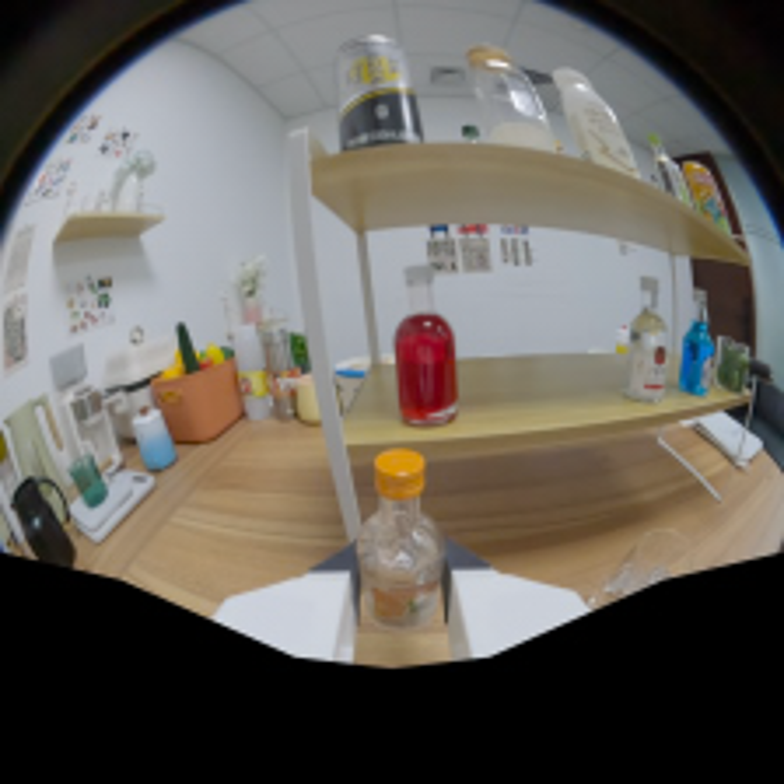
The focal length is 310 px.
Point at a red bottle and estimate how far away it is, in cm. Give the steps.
Pixel: (421, 341)
Edge pixels: (427, 267), (427, 425)
Size in the image = 425 - 267 = 158 px
Physical size ≈ 9.7 cm
Distance from the camera = focal length · physical size / size in the image = 310 · 9.7 / 158 = 19.0 cm
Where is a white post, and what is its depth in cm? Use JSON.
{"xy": [299, 141], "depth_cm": 11.7}
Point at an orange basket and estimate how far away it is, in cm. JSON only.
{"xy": [194, 407], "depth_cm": 52.3}
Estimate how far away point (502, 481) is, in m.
0.37
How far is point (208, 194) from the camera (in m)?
0.92
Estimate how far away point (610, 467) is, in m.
0.35
